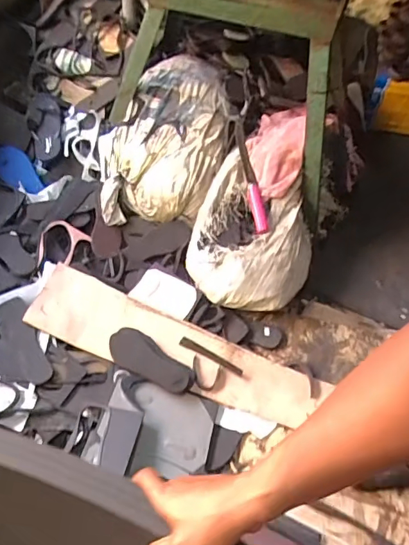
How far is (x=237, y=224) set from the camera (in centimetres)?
133.0

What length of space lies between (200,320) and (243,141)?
1.767ft

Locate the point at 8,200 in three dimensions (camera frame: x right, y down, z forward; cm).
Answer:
(-57.6, -20.9, 129.9)

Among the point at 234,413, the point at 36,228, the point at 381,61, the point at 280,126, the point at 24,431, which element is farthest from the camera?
the point at 381,61

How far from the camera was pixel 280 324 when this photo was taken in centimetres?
131.9

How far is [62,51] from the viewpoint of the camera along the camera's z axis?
4.857ft

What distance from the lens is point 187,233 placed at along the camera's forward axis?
140.3 centimetres

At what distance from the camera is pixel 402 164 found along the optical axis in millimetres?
1962

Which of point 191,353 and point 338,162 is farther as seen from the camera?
point 338,162

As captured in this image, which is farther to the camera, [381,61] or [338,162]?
[381,61]

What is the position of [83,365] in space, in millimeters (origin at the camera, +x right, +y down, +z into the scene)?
(-304, 235, 1106)

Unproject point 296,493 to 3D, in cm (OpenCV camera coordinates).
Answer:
(7.6, 18.5, 37.9)

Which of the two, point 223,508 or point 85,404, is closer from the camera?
point 223,508

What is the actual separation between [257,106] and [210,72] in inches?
7.07

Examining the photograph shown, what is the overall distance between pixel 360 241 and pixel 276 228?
0.449m

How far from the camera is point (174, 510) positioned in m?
0.400

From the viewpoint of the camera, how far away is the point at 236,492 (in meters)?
0.388

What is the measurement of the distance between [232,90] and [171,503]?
4.306 ft

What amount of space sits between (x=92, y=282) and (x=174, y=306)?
0.778ft

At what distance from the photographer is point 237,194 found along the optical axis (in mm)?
1357

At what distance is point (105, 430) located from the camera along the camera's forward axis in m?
1.012

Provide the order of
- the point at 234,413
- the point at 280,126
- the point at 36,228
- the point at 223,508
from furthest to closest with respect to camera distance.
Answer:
the point at 280,126, the point at 36,228, the point at 234,413, the point at 223,508

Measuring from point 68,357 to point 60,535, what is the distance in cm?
56.4
